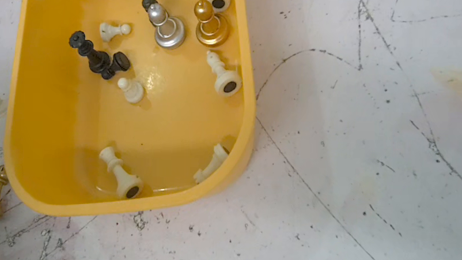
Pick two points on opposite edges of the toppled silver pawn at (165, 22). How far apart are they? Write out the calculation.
Real size ≈ 3.5 cm
Opposite edges: (158, 3), (175, 47)
Size in pixels = sqrt((175 - 158)^2 + (47 - 3)^2) = 47 px
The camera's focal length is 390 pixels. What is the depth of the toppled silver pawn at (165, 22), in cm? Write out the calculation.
Distance = focal length * real size / size in pixels = 390 * 3.5 / 47 = 29.0 cm
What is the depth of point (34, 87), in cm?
27.8
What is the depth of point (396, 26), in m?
0.258
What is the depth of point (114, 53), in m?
0.308
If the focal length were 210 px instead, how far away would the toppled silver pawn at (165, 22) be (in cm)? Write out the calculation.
Distance = focal length * real size / size in pixels = 210 * 3.5 / 47 = 15.6 cm
